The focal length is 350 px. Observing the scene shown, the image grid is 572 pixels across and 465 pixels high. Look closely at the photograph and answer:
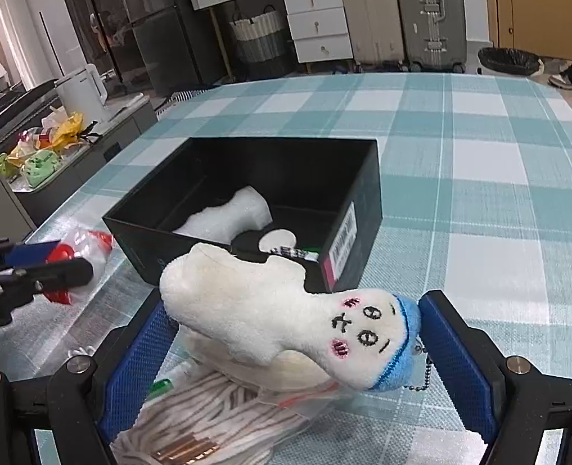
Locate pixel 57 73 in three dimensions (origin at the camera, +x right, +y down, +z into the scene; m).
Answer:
(-2.358, -1.555, 2.675)

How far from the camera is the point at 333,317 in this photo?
10.6cm

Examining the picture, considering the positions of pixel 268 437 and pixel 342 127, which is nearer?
pixel 268 437

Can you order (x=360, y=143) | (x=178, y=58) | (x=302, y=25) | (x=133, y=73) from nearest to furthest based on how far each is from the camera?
1. (x=360, y=143)
2. (x=302, y=25)
3. (x=178, y=58)
4. (x=133, y=73)

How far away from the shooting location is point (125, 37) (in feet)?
7.356

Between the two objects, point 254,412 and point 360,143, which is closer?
point 254,412

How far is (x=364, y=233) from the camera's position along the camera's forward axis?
0.227m

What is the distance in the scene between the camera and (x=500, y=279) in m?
0.203

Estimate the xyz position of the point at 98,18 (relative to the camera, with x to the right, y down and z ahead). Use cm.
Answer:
(-160.0, -173.9, 216.4)

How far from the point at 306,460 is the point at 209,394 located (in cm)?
6.2

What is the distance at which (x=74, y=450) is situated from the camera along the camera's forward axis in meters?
0.048

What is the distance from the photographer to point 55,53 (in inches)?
98.36

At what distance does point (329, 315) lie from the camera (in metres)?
0.106

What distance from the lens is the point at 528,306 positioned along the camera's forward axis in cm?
18.1

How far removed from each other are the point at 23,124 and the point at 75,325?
5.938 ft

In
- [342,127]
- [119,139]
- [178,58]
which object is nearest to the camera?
[342,127]

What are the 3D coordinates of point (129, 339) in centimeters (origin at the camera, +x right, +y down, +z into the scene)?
(-4.3, 3.0, 8.6)

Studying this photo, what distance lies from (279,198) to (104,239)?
156 millimetres

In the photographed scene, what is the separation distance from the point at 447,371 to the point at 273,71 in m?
2.193

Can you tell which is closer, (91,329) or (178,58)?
(91,329)

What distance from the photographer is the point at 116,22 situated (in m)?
2.167

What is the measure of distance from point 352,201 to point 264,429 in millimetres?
130

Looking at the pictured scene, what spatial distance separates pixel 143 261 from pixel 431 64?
1833mm
